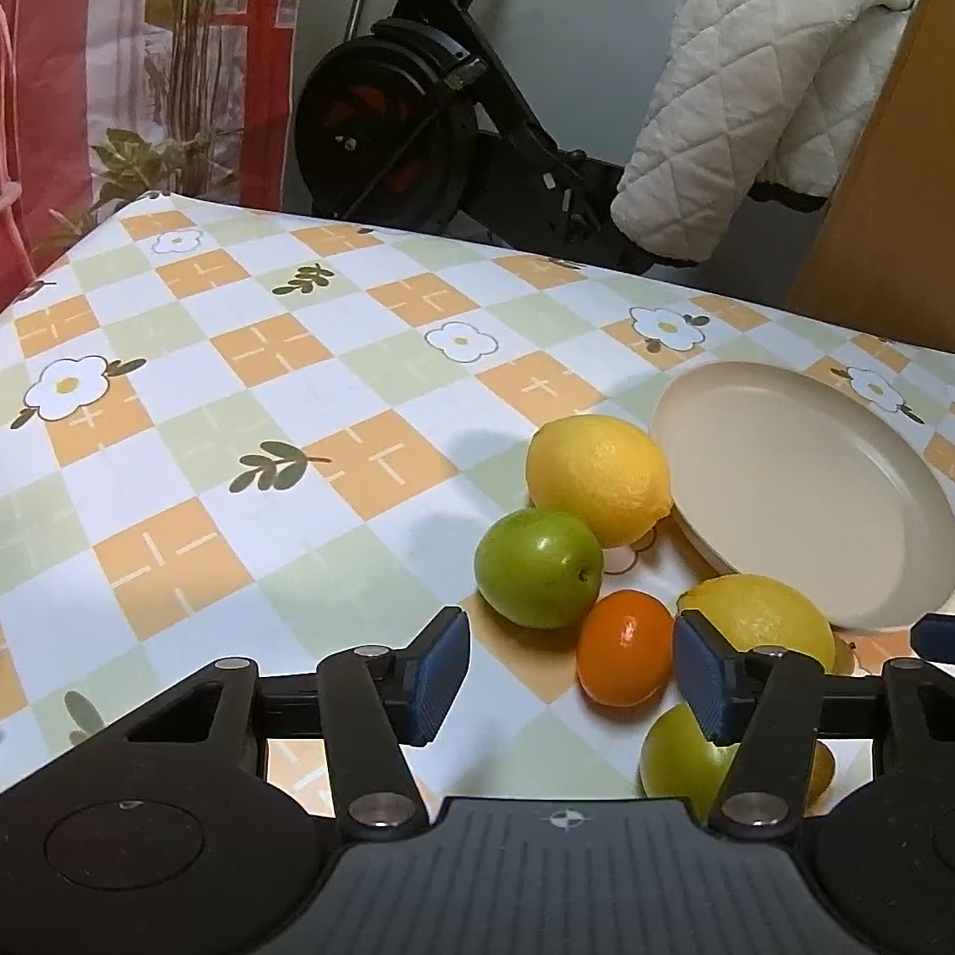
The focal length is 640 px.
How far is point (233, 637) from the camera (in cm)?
20.8
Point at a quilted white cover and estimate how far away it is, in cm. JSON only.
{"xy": [783, 39], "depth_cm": 61.0}
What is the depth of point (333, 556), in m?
0.25
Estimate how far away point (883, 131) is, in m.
0.54
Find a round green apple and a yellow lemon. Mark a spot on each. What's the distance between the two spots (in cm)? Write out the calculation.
Round green apple: at (538, 563), depth: about 22.2 cm
Yellow lemon: at (594, 468), depth: about 25.0 cm
Offset in the image plane: about 4.0 cm
Depth offset = 25.0 - 22.2 = 2.8 cm
Distance = sqrt(offset in the image plane^2 + depth offset^2) = sqrt(4.0^2 + 2.8^2) = 4.9 cm
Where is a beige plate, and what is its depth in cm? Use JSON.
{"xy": [792, 483], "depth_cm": 34.3}
